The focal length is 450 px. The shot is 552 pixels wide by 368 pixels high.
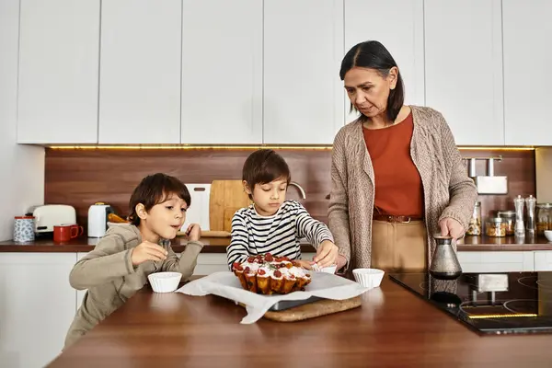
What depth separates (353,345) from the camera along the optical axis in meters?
0.72

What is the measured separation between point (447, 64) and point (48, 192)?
8.40ft

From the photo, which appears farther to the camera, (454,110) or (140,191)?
(454,110)

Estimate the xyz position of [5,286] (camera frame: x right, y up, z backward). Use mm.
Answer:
(-1351, -513, -2273)

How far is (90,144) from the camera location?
2.64 metres

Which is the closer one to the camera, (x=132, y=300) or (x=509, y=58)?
(x=132, y=300)

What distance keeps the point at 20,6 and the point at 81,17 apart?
34cm

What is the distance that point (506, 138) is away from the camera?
265 cm

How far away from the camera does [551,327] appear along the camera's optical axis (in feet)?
2.60

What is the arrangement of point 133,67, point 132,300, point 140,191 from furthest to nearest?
point 133,67 > point 140,191 > point 132,300

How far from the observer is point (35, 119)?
8.31ft

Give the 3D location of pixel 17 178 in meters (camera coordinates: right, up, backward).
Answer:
(-1.46, 0.03, -2.58)

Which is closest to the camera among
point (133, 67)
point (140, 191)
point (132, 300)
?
point (132, 300)

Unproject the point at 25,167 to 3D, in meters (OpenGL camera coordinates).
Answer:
(-1.46, 0.09, -2.65)

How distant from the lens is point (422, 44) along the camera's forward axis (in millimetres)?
2625

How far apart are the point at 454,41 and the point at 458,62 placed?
0.12 m

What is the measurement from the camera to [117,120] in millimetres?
2551

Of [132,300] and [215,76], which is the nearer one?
[132,300]

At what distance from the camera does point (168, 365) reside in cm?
64

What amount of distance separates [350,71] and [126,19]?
5.24ft

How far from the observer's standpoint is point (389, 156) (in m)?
1.62

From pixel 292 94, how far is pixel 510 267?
1487 mm

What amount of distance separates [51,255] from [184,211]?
114cm
